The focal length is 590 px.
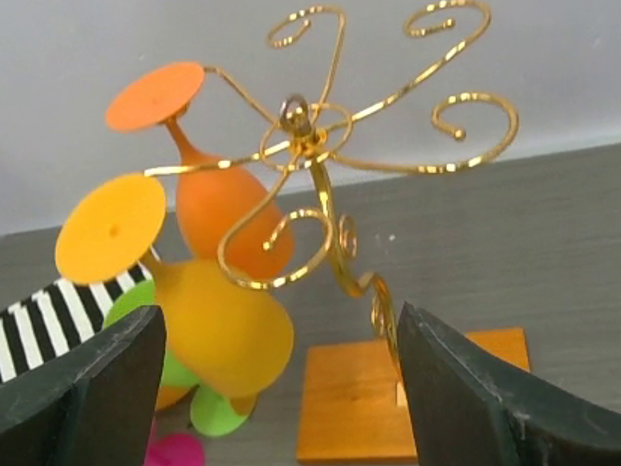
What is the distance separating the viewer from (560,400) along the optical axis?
0.284 feet

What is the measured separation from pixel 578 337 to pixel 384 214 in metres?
0.273

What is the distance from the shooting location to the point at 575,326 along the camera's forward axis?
55.9 cm

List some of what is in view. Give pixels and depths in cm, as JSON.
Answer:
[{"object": "rack", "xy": [327, 152], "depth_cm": 34.5}]

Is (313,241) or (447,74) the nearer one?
(447,74)

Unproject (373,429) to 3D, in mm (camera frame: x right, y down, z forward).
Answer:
(57, 177, 529)

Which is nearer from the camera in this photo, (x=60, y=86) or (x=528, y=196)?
(x=528, y=196)

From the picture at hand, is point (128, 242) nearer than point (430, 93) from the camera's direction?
Yes

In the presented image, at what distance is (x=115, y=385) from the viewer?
0.108 metres

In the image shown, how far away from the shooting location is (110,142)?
2.727 feet

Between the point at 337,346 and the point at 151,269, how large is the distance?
0.299 m

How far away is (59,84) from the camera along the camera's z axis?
76.8 centimetres

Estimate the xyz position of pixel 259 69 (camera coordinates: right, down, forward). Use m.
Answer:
(-0.062, -0.197, 0.719)

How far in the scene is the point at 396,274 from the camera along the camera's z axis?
0.668 m

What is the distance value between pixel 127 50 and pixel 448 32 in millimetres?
382

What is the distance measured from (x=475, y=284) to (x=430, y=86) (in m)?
0.245

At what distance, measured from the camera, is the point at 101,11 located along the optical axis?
685 millimetres

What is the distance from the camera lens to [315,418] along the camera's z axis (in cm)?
55.4
